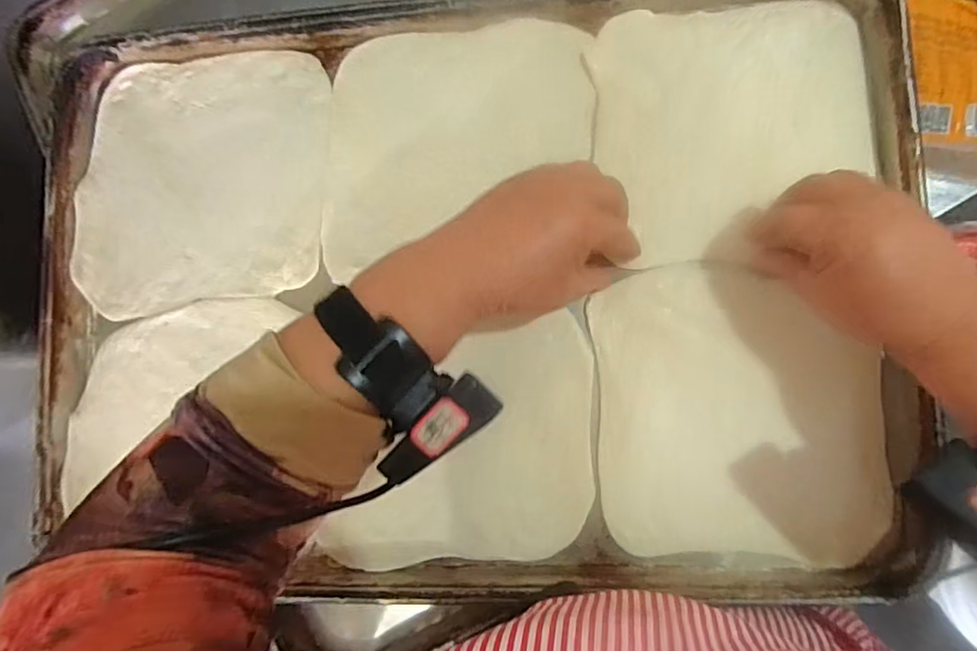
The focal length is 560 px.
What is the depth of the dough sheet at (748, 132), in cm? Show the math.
Edge pixels: (593, 134), (872, 132)
Actual size ≈ 18.9 cm
Size in the image = √((872 - 593)² + (134 - 132)²) = 279 px
Distance from the camera = focal length · actual size / size in the image = 560 · 18.9 / 279 = 37.9 cm
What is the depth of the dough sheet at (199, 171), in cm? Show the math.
Edge pixels: (156, 63), (156, 315)
Actual size ≈ 18.9 cm
Size in the image = 315 - 63 = 252 px
Distance from the camera = focal length · actual size / size in the image = 560 · 18.9 / 252 = 42.0 cm
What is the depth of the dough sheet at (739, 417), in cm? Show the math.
Edge pixels: (599, 417), (883, 417)
Actual size ≈ 18.5 cm
Size in the image = 883 - 599 = 284 px
Distance from the camera = focal length · actual size / size in the image = 560 · 18.5 / 284 = 36.5 cm
